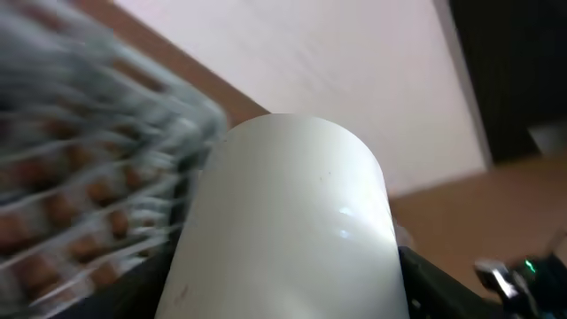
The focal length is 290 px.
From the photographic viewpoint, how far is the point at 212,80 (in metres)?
0.523

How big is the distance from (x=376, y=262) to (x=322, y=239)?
0.017m

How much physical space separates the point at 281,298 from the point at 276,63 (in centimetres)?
50.0

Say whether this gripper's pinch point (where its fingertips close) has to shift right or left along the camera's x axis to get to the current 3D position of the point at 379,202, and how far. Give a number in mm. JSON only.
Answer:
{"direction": "right", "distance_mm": 31}

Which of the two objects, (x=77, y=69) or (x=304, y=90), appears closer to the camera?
(x=77, y=69)

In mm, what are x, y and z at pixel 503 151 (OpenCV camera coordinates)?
(708, -27, 925)

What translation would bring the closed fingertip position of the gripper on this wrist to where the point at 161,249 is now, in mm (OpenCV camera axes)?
(-137, 66, 223)

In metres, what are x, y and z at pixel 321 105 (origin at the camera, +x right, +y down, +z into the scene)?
(0.079, -0.120, 0.638)

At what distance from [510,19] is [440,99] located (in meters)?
0.198

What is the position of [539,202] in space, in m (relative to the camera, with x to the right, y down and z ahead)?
(0.769, 0.128, 0.863)

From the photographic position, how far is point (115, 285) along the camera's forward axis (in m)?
0.066

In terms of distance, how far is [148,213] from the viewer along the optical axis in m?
0.321

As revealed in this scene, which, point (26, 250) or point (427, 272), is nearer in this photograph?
point (427, 272)

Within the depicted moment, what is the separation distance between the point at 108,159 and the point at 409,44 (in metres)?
0.502

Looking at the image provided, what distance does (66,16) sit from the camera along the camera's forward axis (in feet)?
0.761

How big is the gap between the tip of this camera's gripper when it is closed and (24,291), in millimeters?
250

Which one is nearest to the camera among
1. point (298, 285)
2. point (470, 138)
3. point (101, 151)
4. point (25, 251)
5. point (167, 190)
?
point (298, 285)

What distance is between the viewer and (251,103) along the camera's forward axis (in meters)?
0.598

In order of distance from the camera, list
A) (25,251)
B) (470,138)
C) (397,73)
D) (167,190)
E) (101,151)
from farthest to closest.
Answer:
(470,138) > (397,73) > (167,190) > (101,151) > (25,251)

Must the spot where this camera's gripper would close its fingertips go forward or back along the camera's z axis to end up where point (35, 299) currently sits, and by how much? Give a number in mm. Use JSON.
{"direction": "forward", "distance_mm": 131}

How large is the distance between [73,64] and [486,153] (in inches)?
42.19

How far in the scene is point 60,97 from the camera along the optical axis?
279 mm

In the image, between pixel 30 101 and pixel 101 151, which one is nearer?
pixel 30 101

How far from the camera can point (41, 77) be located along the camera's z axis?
0.265 m

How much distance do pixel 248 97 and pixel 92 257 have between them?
1.332 feet

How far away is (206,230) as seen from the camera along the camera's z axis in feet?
0.250

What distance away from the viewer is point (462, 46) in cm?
53.0
